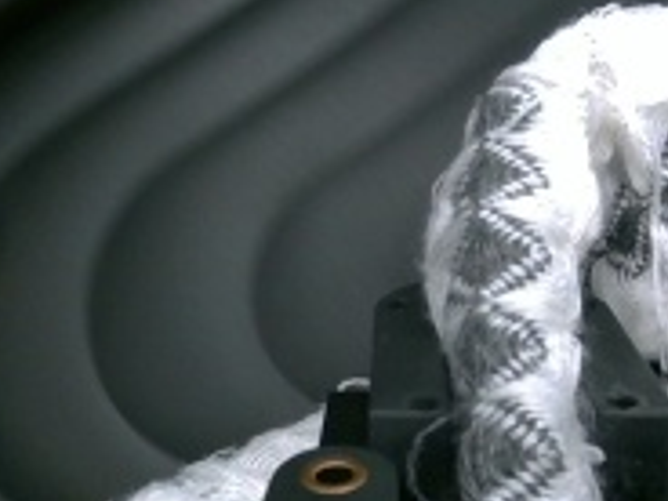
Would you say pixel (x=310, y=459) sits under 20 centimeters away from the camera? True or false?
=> True
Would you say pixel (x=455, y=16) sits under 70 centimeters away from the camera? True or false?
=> True
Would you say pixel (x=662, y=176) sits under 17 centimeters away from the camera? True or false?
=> True
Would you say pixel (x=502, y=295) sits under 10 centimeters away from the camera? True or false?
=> True
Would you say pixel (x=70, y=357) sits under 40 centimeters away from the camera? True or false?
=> True
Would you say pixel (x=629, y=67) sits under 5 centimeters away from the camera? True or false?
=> False
